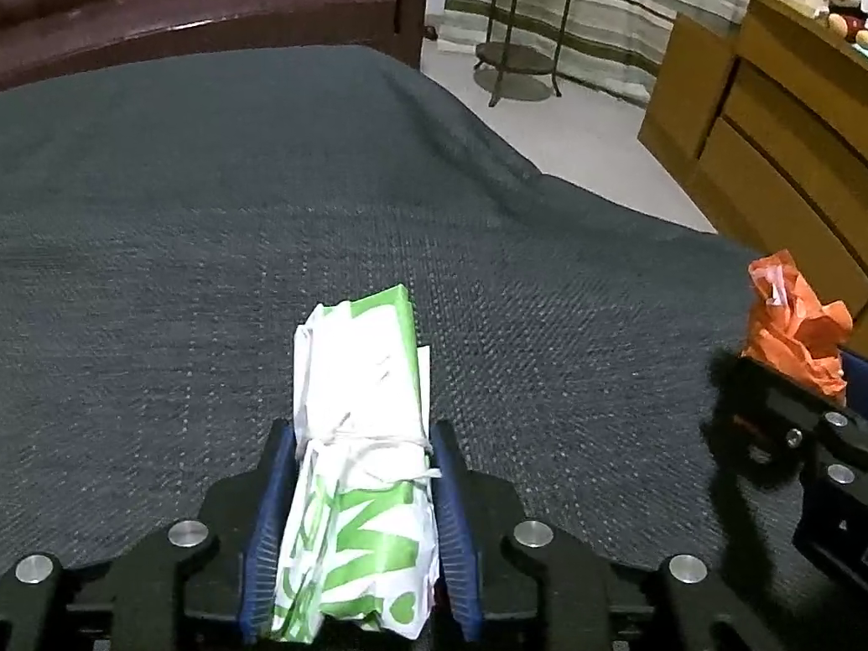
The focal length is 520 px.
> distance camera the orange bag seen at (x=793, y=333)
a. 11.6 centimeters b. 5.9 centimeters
a
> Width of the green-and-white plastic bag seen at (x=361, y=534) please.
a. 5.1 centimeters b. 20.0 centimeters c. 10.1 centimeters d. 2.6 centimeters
d
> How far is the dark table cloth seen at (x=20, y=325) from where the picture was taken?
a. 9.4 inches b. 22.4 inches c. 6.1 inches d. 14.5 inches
c
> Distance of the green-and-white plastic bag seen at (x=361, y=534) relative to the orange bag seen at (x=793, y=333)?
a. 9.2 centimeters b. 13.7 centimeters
b
